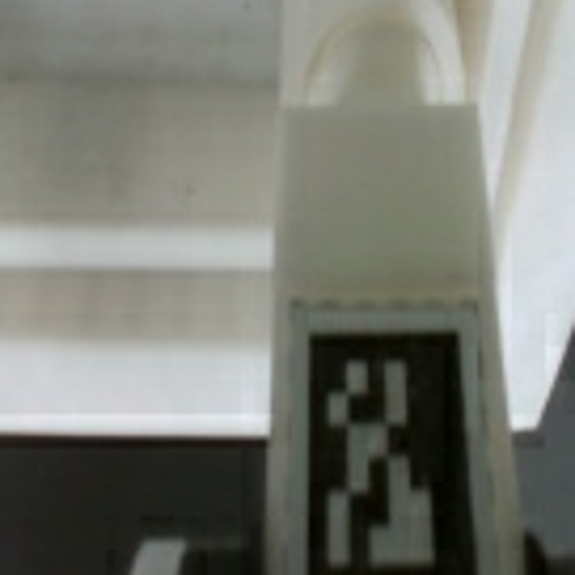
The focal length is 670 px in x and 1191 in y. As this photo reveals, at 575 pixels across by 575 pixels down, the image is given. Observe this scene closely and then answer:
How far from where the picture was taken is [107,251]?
0.138 metres

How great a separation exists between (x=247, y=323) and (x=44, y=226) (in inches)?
1.65

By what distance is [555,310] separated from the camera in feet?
0.461

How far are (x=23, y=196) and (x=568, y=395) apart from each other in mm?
157

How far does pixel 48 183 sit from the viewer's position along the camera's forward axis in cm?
14.0

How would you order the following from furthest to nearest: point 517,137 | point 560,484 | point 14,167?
point 560,484 → point 14,167 → point 517,137

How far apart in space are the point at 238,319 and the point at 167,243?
1.9 centimetres

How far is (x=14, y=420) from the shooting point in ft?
0.526

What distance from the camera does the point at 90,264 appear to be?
5.70 inches

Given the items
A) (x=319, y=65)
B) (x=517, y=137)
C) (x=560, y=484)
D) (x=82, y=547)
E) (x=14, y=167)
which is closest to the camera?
(x=319, y=65)

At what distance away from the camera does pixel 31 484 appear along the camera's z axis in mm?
232

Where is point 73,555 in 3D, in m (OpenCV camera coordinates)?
(-0.077, 0.055, 0.254)

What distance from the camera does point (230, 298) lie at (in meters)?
0.147

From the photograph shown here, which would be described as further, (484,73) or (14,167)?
(14,167)

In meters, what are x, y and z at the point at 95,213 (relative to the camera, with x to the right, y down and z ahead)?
(-0.038, -0.008, 0.138)

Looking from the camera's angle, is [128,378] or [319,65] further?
[128,378]

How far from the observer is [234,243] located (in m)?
0.139

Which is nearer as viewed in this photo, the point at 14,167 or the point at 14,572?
the point at 14,167

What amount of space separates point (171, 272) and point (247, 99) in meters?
0.027

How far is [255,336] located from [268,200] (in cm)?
1.8

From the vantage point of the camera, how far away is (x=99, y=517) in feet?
0.795

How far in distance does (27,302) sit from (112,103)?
2.9 cm

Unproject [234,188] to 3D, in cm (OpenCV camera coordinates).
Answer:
(-1.1, -1.2, 14.1)
